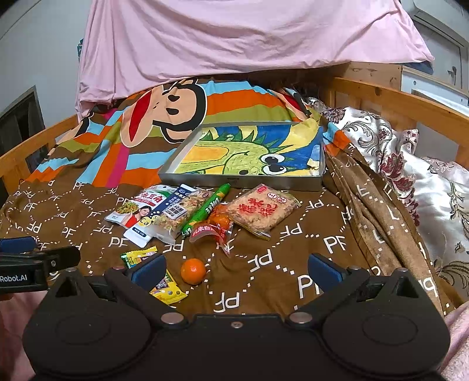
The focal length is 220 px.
Teleop here, how wide is the small orange so I can set the jaws? Tell me briefly.
=> The real-world width of the small orange is close to 33mm.
Along the viewing direction, how far away is the rice-cracker pack? Tell me briefly.
=> Measured from the camera, the rice-cracker pack is 318mm away.
What depth would a depth sensor at the camera report for the tray? Tell me briefly.
=> The tray sits 418mm from the camera.
